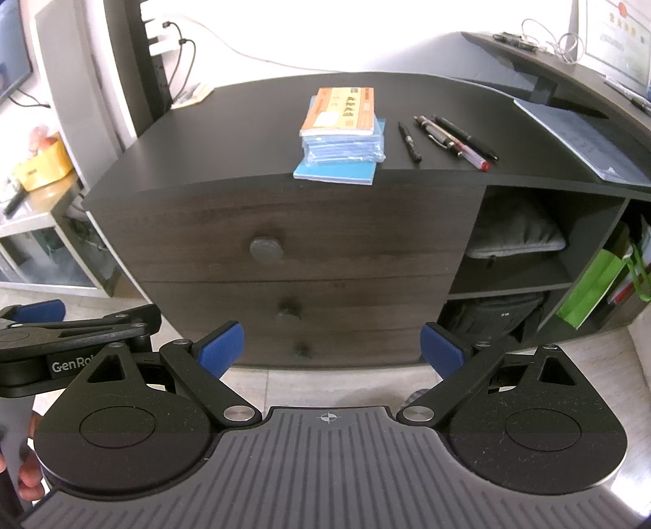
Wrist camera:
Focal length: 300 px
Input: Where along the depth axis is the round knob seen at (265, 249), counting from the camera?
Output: 0.393 metres
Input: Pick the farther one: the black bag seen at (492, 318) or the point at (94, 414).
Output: the black bag seen at (492, 318)
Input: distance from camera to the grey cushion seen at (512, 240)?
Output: 0.524 metres
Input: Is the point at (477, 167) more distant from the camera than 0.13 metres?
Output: yes
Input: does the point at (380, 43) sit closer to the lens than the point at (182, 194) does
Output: no
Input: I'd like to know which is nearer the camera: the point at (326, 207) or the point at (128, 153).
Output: the point at (326, 207)
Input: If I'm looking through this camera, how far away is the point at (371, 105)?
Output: 0.351 metres
